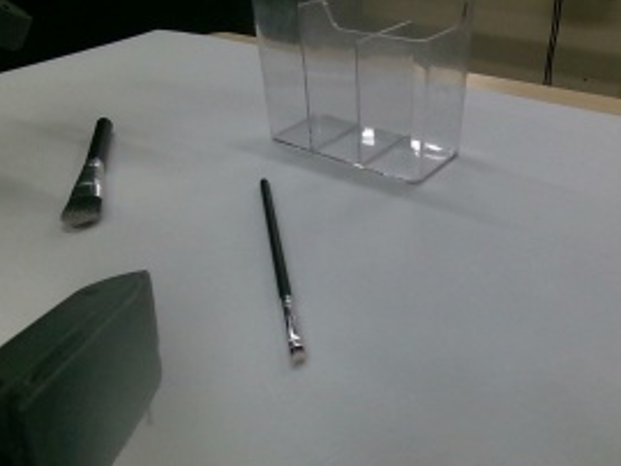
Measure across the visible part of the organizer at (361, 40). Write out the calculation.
True span ~ 13.1 cm
Opposite edges: (265, 71), (465, 87)
Span in pixels = sqrt((465 - 265)**2 + (87 - 71)**2) = 201 px
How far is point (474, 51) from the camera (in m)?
1.495
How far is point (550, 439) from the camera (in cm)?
16.7
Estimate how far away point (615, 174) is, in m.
0.310
